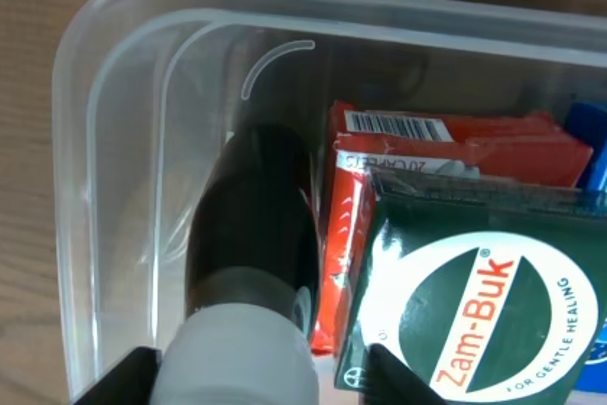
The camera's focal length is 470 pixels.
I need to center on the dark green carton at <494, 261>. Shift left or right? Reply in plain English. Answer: Compared with the jaws, the dark green carton at <494, 261> is off to the right.
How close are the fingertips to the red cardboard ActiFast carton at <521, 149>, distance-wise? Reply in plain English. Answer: The red cardboard ActiFast carton at <521, 149> lies roughly 0.093 m from the fingertips.
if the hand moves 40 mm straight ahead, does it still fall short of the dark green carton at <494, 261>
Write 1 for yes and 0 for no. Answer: 0
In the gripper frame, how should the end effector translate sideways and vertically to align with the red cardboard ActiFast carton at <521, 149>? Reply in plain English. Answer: The sideways and vertical offset from the gripper's axis to the red cardboard ActiFast carton at <521, 149> is 0.073 m right and 0.030 m up.
